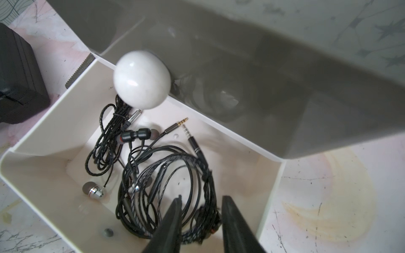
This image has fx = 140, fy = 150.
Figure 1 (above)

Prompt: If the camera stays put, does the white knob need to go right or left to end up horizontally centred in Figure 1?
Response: Right

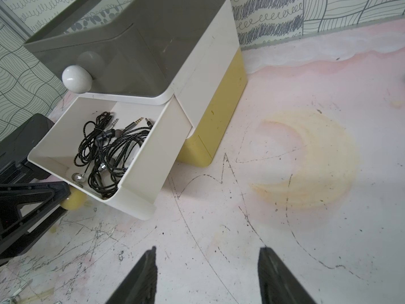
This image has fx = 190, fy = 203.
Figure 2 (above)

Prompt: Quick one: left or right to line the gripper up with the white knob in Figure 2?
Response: Left

